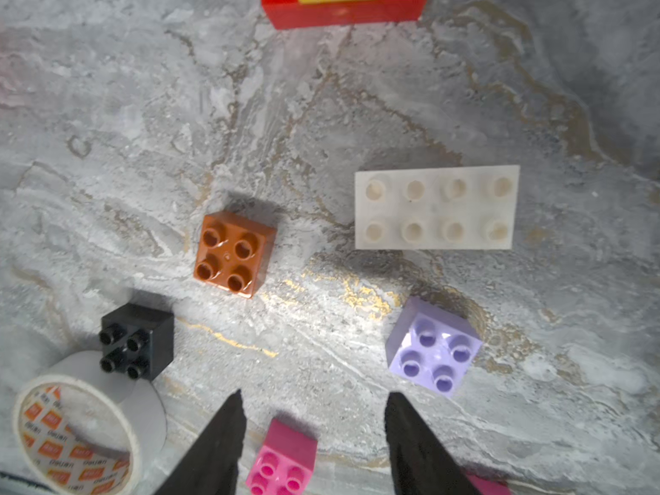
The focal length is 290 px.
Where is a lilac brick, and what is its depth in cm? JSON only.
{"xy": [433, 342], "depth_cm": 12.9}
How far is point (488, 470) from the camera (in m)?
0.164
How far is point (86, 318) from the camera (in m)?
0.181
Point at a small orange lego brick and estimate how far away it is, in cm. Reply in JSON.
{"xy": [235, 240], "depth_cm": 13.6}
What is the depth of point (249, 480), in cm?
16.5
